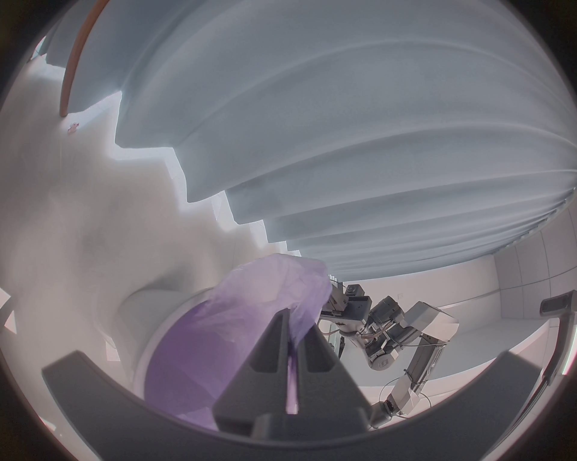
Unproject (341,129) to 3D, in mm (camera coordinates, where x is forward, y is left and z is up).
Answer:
(191, -75, 146)

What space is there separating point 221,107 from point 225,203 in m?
0.313

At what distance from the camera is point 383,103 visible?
161 mm

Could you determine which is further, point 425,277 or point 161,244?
point 425,277

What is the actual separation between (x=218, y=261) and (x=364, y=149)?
0.490 m

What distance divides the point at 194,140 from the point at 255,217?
0.840 feet

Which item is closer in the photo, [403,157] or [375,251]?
[403,157]

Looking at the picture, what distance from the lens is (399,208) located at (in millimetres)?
446

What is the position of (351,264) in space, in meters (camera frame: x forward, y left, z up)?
(1.216, -0.520, -0.277)

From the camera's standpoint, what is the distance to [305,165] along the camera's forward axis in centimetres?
35.1

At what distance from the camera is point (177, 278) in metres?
0.315

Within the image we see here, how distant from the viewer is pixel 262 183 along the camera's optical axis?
40.1 cm

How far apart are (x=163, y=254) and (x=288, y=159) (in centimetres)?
33.4

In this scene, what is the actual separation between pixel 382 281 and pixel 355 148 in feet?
7.301

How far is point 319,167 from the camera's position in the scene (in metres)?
0.344

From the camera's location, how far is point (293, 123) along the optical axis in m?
0.209

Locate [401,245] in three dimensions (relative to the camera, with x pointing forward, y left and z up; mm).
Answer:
(782, -660, -85)

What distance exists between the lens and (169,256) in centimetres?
30.6

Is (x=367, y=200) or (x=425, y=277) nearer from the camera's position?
(x=367, y=200)

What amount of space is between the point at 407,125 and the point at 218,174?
32.8 cm

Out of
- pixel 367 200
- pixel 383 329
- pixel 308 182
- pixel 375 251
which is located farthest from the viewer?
pixel 375 251

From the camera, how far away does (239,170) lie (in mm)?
260

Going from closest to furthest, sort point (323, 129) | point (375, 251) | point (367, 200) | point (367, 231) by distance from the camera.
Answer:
1. point (323, 129)
2. point (367, 200)
3. point (367, 231)
4. point (375, 251)
